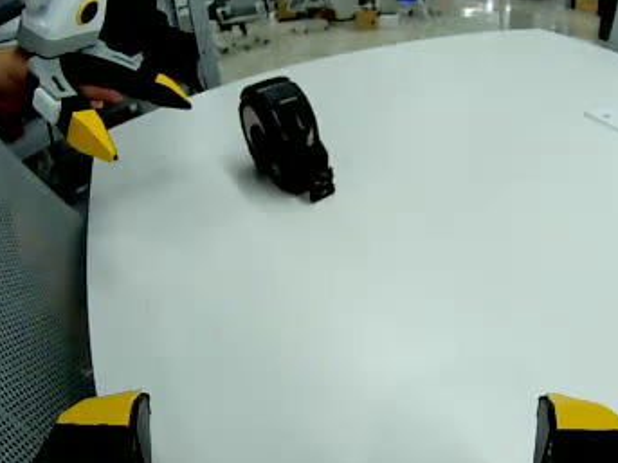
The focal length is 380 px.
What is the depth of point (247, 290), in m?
0.234
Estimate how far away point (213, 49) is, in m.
1.045
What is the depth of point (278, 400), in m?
0.167
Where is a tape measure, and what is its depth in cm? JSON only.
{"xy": [276, 116], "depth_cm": 29.6}
